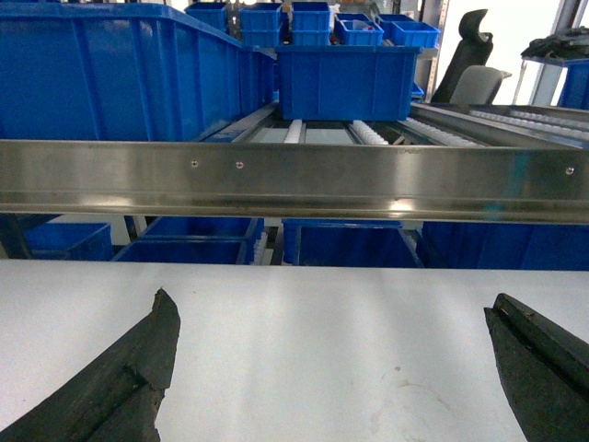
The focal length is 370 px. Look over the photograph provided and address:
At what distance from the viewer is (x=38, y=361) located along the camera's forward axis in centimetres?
39.8

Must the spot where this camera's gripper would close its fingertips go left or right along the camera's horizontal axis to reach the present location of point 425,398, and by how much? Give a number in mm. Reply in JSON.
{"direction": "right", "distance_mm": 111}

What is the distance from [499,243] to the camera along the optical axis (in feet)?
2.69

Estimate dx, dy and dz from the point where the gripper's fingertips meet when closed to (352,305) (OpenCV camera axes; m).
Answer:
(0.053, 0.077, 0.382)

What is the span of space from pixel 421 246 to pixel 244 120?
2.273 ft

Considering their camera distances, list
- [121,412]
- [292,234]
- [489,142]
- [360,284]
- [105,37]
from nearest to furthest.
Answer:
1. [121,412]
2. [105,37]
3. [360,284]
4. [489,142]
5. [292,234]

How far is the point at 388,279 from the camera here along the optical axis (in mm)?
530

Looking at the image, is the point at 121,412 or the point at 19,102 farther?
the point at 19,102

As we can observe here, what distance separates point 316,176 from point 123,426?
1.367 feet

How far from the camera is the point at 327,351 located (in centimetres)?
41.5

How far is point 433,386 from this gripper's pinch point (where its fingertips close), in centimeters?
33.3

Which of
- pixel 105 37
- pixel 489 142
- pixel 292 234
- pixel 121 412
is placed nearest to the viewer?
pixel 121 412

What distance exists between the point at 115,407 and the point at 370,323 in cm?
40.5

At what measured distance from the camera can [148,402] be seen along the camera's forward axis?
86 mm

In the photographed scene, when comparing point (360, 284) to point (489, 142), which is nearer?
point (360, 284)

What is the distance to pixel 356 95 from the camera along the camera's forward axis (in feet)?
3.00

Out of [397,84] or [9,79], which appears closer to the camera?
[9,79]

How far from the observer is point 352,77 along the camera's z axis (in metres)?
0.89

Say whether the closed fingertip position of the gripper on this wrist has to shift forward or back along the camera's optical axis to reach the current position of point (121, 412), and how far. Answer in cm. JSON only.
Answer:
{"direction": "back", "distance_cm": 2.3}

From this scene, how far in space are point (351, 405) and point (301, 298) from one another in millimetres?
164

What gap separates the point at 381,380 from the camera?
381mm

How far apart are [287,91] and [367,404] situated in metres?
0.76

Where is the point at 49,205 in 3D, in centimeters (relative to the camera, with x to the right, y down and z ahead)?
(-33.9, -3.1, 48.6)

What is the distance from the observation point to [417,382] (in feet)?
1.24

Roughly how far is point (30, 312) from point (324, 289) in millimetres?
378

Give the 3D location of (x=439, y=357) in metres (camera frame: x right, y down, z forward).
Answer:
(0.150, 0.143, 0.409)

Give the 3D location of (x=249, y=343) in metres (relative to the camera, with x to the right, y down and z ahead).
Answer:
(-0.062, 0.131, 0.423)
